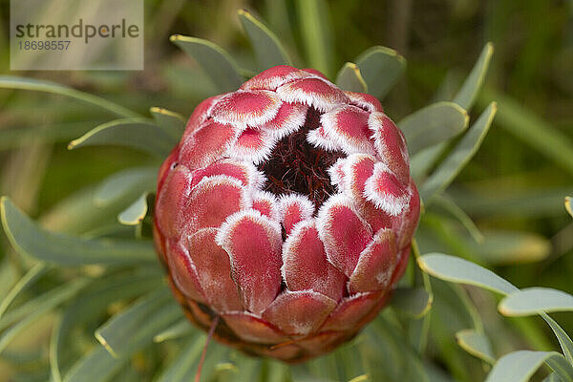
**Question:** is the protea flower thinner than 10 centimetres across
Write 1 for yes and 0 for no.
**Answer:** 1

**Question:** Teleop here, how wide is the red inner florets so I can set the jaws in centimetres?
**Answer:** 2.0 centimetres

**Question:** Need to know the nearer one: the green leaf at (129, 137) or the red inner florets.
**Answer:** The red inner florets

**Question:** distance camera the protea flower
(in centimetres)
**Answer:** 21.4 centimetres

